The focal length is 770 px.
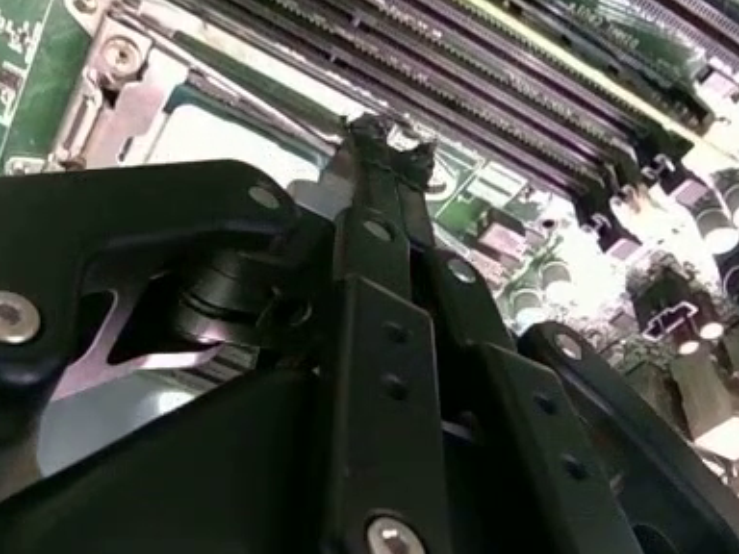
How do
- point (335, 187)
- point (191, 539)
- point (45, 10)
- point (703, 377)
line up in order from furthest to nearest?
point (703, 377)
point (45, 10)
point (335, 187)
point (191, 539)

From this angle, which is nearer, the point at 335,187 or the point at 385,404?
the point at 385,404

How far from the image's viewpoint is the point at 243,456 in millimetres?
75

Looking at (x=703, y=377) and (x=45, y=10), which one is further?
(x=703, y=377)

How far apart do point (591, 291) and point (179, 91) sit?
124 millimetres

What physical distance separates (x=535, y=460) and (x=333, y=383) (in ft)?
0.076

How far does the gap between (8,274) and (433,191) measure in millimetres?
133

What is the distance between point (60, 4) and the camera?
163 mm

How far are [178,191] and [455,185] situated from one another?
10.4 centimetres

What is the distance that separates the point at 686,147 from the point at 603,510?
11.8cm

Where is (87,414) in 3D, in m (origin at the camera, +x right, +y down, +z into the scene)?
(-0.087, 0.043, 0.234)

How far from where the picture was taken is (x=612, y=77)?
15.7 centimetres

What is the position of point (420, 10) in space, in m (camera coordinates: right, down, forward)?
(0.011, -0.056, 0.157)

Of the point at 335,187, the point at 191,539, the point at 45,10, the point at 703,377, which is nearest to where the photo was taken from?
the point at 191,539

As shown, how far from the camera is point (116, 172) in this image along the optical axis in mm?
98

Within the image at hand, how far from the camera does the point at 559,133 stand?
177 millimetres

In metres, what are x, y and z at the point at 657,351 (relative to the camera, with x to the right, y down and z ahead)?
(0.084, 0.022, 0.233)

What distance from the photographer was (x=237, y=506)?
0.069 meters

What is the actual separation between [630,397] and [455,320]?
29mm

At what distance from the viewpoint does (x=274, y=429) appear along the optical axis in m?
0.080

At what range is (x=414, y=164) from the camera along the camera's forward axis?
0.150 meters

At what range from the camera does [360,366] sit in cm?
8.3
